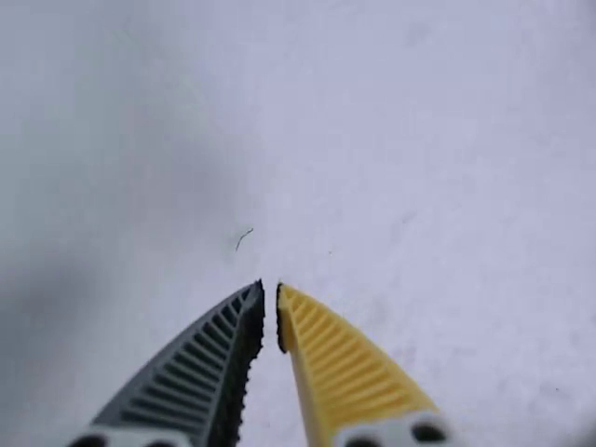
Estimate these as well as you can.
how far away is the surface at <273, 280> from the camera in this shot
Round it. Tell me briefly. The scene depth at the surface at <273, 280> is 0.21 m.
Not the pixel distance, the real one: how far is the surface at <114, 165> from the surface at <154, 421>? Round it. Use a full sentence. As the crow flies, the surface at <114, 165> to the surface at <154, 421> is 0.17 m.
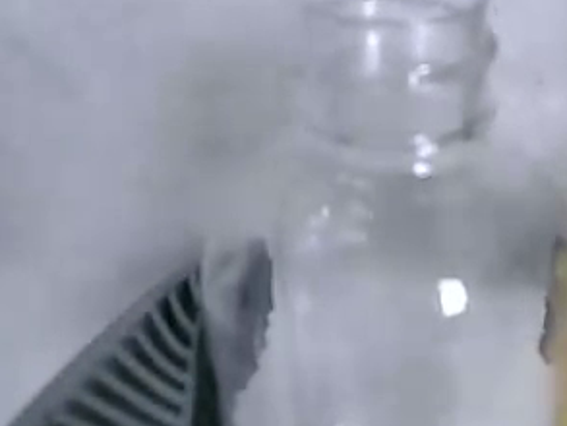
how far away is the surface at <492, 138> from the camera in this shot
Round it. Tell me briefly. The scene depth at the surface at <492, 138> is 0.13 m.
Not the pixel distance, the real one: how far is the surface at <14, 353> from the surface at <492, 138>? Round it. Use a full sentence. As the crow flies, the surface at <14, 353> to the surface at <492, 138> is 0.08 m.
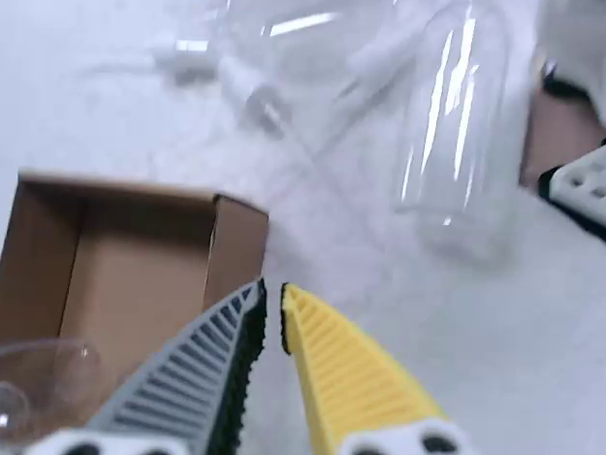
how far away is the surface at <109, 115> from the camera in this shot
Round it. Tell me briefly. The scene depth at the surface at <109, 115> is 0.35 m.
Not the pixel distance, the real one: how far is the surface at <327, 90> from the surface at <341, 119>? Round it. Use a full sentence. As the crow flies, the surface at <327, 90> to the surface at <341, 119> is 0.02 m.
